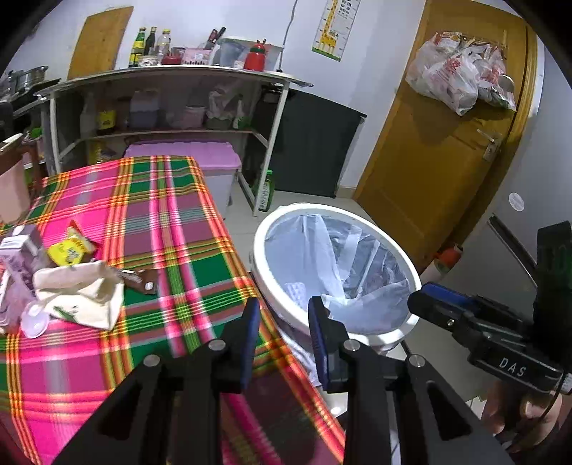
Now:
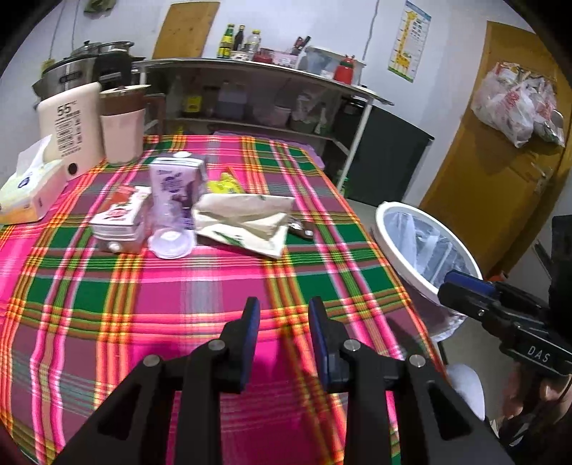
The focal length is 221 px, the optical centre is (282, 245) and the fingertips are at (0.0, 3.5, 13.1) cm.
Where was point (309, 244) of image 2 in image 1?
[151, 300]
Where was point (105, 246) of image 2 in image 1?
out of view
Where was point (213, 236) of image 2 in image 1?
[53, 313]
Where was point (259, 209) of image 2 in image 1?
[79, 279]
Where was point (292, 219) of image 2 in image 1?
[126, 274]
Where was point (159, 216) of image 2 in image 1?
[23, 291]
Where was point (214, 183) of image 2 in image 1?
[57, 246]
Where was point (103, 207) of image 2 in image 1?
out of view
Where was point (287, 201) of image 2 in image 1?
[97, 267]
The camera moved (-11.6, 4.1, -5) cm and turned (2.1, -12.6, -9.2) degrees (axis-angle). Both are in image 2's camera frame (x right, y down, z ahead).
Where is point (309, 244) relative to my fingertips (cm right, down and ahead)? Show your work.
Match in image 1: (151, 300)
Lens distortion: too large to triangulate
Depth by eye ~ 24.1 cm
Right of the camera = (x - centre x) * depth / focal length = (309 - 282) * 24.1 / 221 = 2.9 cm
Down from the camera = (y - centre y) * depth / focal length = (244 - 245) * 24.1 / 221 = -0.1 cm
Offset = (right, down, depth) - fingertips = (2.9, -0.1, 24.1) - (0.0, 3.5, 13.1) = (2.9, -3.6, 11.0) cm
Between the fingers? no
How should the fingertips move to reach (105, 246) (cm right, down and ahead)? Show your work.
Match in image 1: out of view, so can't triangulate
Depth by eye ~ 16.0 cm
Right of the camera ~ -17.0 cm
Down from the camera ~ 0.1 cm
Offset = (right, down, depth) - fingertips = (-17.0, 0.1, 16.0) - (0.0, 3.5, 13.1) = (-17.0, -3.4, 2.9) cm
Between the fingers? no
